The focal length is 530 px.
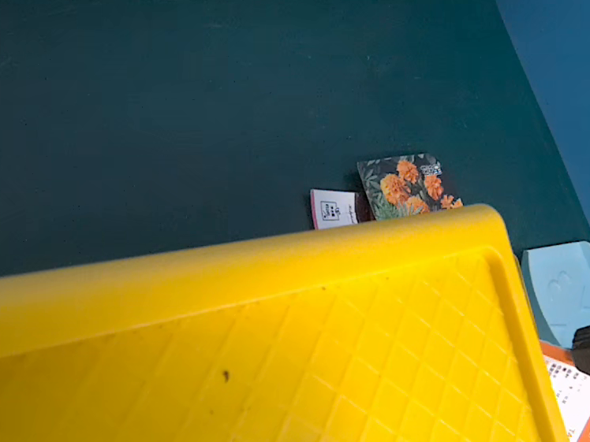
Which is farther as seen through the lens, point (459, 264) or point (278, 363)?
point (459, 264)

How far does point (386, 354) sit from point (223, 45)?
30.8 cm

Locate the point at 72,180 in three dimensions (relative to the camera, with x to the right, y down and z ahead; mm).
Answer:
(-127, -21, 313)

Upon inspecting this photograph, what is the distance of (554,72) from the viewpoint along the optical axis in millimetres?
634

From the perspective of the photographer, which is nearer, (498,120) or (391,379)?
(391,379)

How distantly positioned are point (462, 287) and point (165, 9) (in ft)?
0.996

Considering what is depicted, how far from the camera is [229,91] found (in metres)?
0.384

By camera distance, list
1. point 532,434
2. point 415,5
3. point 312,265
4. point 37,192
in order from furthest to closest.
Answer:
point 415,5
point 37,192
point 532,434
point 312,265

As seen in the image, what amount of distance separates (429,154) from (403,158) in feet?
0.121

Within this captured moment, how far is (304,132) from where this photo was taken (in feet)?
1.339

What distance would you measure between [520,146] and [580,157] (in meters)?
0.138

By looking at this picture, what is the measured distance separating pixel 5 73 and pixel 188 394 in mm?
272

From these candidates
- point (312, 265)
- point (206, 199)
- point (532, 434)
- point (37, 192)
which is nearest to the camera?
point (312, 265)

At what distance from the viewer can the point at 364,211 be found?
1.363 feet

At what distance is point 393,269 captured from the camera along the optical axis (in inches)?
5.53

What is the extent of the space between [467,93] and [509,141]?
0.068 metres

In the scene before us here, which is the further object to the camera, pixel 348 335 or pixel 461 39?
pixel 461 39

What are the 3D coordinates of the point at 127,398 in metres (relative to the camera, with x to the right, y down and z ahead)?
(-0.031, 0.032, 0.100)

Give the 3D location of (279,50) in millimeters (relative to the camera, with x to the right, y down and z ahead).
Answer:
(-11, -122, 417)

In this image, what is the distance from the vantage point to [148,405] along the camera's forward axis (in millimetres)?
102

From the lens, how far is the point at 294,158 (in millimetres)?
396

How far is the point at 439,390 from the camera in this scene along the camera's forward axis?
138 mm

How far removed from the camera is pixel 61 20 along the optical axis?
0.336 meters
